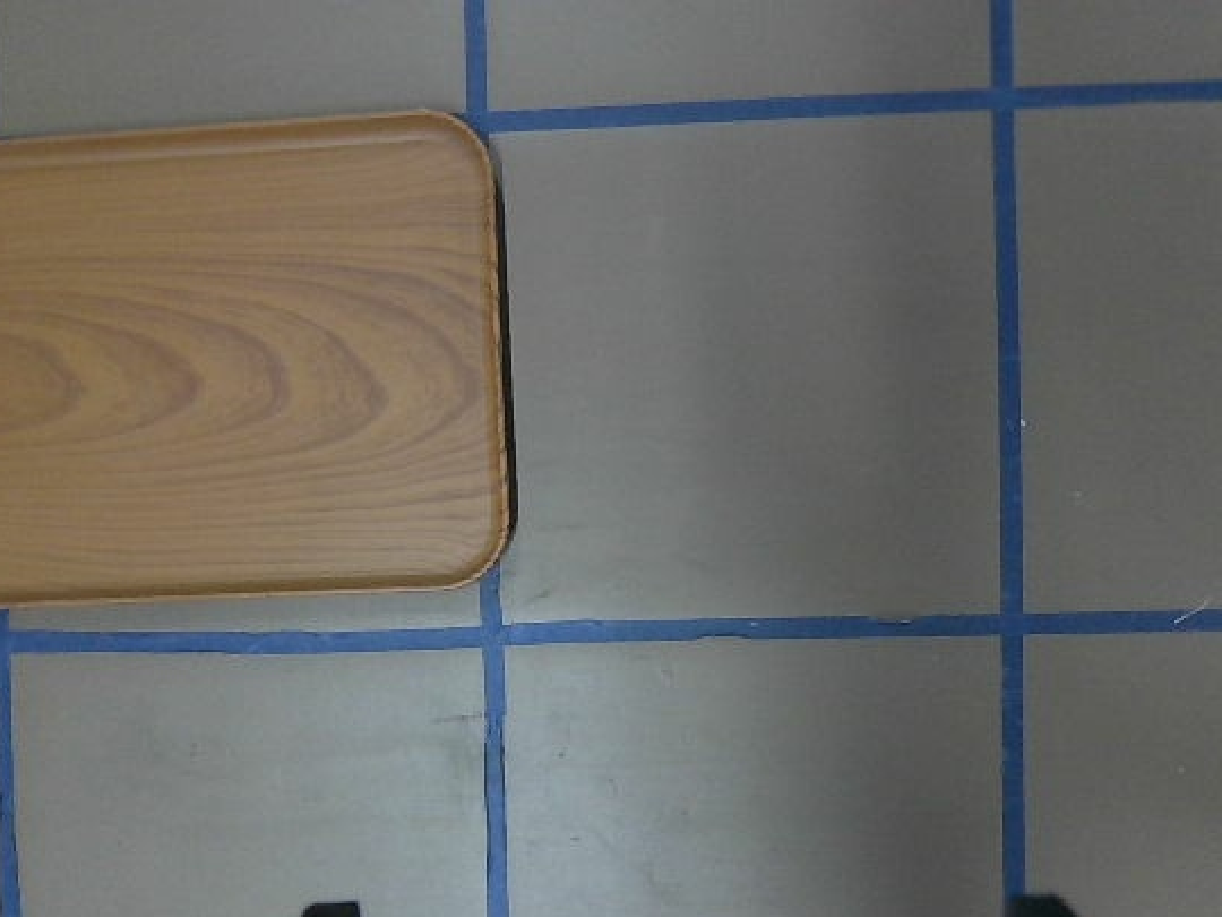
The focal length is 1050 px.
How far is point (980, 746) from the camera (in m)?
0.485
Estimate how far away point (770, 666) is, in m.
0.489
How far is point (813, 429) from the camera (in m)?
0.485
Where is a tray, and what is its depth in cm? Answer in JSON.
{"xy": [184, 361], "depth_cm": 49.8}
